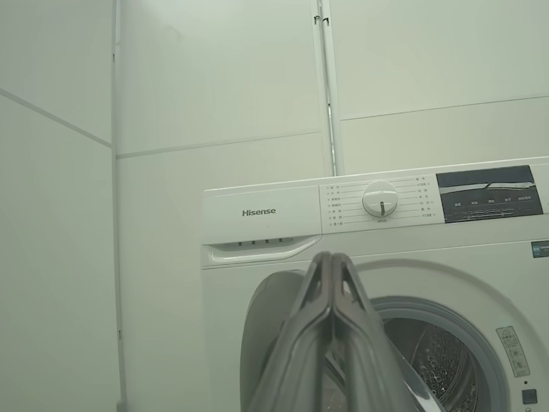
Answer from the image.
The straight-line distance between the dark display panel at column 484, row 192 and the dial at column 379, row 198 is 14.2 centimetres.
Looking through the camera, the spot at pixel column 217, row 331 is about 43.9 centimetres away.
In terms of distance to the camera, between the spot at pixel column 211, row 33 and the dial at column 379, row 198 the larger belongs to the spot at pixel column 211, row 33.
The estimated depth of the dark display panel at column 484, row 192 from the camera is 38.3 centimetres.
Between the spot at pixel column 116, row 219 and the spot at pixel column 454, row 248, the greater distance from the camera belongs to the spot at pixel column 116, row 219.
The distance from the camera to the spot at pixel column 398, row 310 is 41.6 centimetres.
